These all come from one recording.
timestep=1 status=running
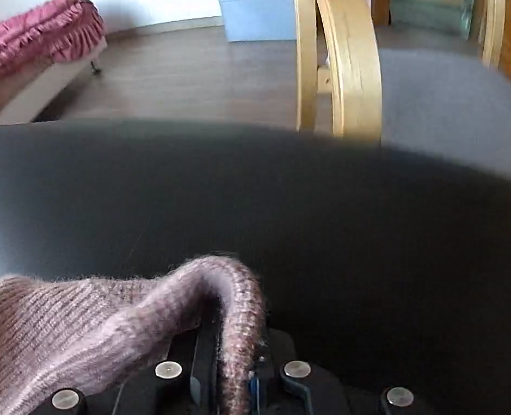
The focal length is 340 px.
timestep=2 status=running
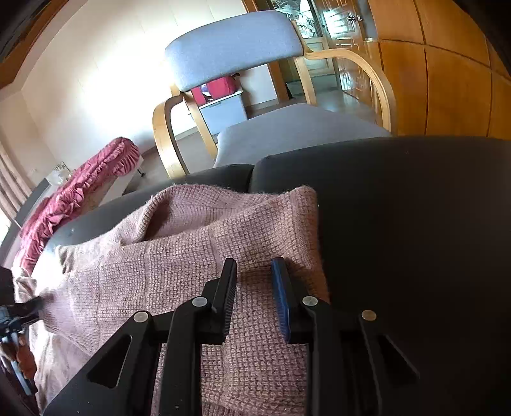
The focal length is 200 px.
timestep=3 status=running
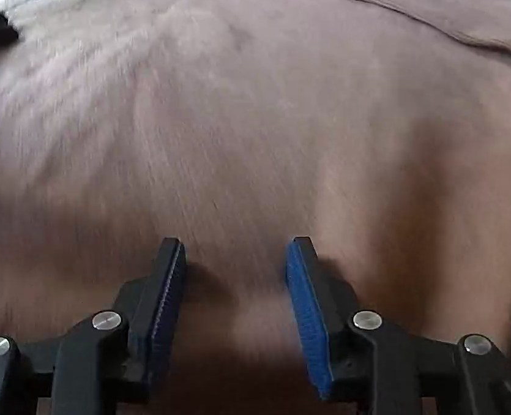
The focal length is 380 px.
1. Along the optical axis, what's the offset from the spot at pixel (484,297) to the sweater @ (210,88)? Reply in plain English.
The range offset of the sweater @ (210,88) beyond the spot at pixel (484,297) is 0.057 m.
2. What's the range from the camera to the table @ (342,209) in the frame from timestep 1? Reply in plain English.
The camera sees the table @ (342,209) in the frame from timestep 1 at a depth of 0.146 m.
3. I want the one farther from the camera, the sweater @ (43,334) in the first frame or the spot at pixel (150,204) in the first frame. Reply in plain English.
Ranking the sweater @ (43,334) in the first frame and the spot at pixel (150,204) in the first frame by depth, the farther comes out as the spot at pixel (150,204) in the first frame.
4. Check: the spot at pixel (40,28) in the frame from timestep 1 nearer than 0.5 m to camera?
nope
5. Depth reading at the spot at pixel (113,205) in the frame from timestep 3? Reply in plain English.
The spot at pixel (113,205) in the frame from timestep 3 sits 0.138 m from the camera.
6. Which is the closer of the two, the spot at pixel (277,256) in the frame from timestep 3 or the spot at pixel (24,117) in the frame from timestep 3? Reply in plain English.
Looking at the spot at pixel (277,256) in the frame from timestep 3 and the spot at pixel (24,117) in the frame from timestep 3, what sits nearer the lens is the spot at pixel (277,256) in the frame from timestep 3.
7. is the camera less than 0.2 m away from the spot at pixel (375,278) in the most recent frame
yep
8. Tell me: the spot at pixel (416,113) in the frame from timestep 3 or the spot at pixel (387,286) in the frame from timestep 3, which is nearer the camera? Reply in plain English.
Of the spot at pixel (416,113) in the frame from timestep 3 and the spot at pixel (387,286) in the frame from timestep 3, the one in front from the camera's view is the spot at pixel (387,286) in the frame from timestep 3.
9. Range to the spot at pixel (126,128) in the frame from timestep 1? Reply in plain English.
The image puts the spot at pixel (126,128) in the frame from timestep 1 at a depth of 0.207 m.
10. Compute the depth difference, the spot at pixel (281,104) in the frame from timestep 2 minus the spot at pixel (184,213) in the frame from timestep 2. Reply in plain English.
Taking the spot at pixel (184,213) in the frame from timestep 2 as the reference, the spot at pixel (281,104) in the frame from timestep 2 is farther away by 1.850 m.
